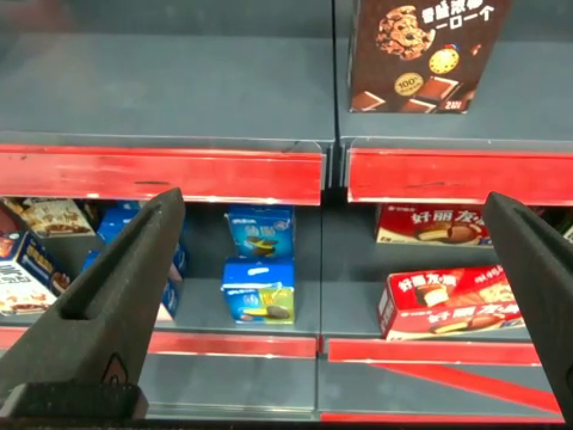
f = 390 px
Guess how far the brown cookie box at <424, 54> is from the lens.
1: 137 mm 2: 255 mm
=> 2
Depth estimate for the spot at pixel <302, 253>, please.
1: 678 mm 2: 377 mm 3: 2189 mm 4: 1218 mm
=> 1
What's the depth to the spot at pixel <380, 100>?
1: 286 mm 2: 762 mm 3: 467 mm
=> 1
Depth estimate for the spot at pixel <22, 321>, please.
1: 624 mm 2: 198 mm 3: 425 mm 4: 290 mm
=> 1
For this photo, is the spot at pixel <386, 171> or the spot at pixel <56, 66> closer to the camera?
1: the spot at pixel <386, 171> 2: the spot at pixel <56, 66>
=> 1
The brown cookie box at <424, 54> and the spot at pixel <56, 66>: distance?
1: 307 mm 2: 629 mm 3: 150 mm
=> 1
